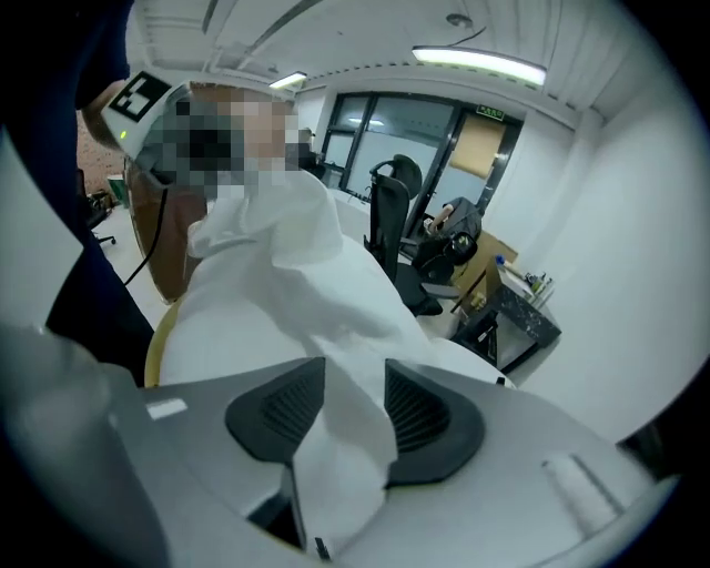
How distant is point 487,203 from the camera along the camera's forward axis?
1.828m

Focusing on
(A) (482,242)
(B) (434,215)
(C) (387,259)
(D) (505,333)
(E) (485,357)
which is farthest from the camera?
(B) (434,215)

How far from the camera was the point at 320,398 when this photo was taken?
97 mm

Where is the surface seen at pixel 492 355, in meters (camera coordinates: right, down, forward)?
(1.008, 0.574, 0.951)

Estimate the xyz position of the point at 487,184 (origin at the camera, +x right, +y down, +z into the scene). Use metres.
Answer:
(1.827, -1.275, 1.752)

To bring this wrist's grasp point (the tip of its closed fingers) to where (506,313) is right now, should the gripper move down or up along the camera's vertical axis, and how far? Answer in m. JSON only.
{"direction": "down", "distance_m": 0.152}

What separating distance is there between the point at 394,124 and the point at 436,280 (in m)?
2.853

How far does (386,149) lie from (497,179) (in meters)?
1.887

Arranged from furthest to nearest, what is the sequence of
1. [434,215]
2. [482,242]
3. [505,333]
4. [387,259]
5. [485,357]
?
[434,215] > [482,242] > [505,333] > [485,357] > [387,259]

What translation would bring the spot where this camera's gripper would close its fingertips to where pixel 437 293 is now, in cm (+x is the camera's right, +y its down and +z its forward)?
(40.0, 2.3, 63.2)

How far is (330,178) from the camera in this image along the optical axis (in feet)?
11.693

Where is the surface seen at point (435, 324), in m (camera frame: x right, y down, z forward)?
(0.856, 0.500, 1.629)

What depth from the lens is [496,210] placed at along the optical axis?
5.101ft

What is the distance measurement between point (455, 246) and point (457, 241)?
0.050 m

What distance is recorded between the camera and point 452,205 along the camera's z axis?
4.445ft

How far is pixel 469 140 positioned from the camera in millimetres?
1688

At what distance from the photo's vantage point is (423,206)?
2462mm

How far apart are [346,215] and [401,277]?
1.732m

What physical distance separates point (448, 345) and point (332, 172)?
3.990m

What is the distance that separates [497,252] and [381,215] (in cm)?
166.6

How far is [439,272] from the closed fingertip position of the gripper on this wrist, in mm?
1460

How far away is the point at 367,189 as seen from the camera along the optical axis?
3012 millimetres

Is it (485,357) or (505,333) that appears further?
(505,333)

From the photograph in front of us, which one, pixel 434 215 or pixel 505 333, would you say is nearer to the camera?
pixel 505 333

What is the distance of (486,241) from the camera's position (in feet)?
5.366

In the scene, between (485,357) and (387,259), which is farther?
(485,357)
